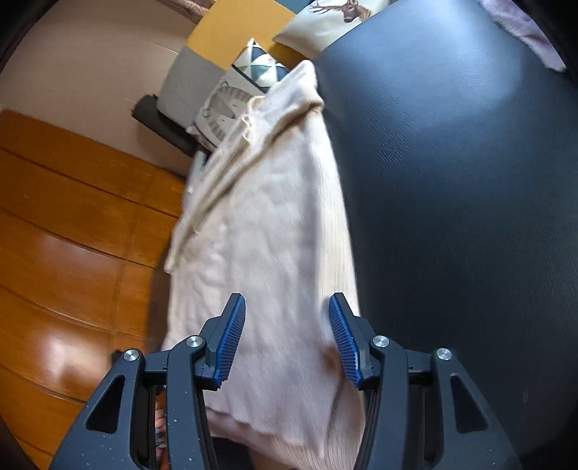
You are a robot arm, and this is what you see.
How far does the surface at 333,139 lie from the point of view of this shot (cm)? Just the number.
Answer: 21.0
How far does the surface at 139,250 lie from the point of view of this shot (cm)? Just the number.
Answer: 105.8
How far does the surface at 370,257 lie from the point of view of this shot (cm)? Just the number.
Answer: 14.6
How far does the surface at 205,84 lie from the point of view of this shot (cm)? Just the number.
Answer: 73.4
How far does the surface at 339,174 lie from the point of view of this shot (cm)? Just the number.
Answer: 19.1
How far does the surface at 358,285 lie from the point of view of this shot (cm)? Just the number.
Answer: 14.7
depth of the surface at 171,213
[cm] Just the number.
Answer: 131.3
